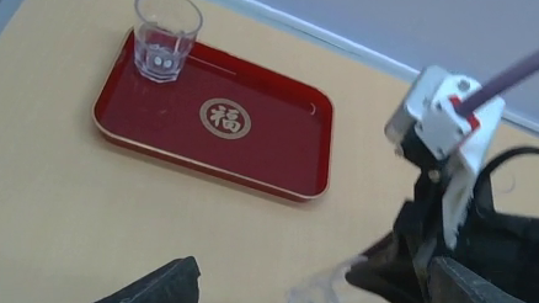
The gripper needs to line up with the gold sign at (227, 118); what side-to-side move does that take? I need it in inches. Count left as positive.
+4
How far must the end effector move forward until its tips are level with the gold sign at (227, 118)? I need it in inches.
13
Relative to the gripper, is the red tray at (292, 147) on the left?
yes
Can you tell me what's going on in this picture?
A dark red tray with a gold emblem and a clear glass on it sits on a pale tabletop, with a black and white robotic device at the right.
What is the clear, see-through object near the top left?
It's a drinking glass.
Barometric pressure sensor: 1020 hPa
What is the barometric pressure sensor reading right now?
1020 hPa
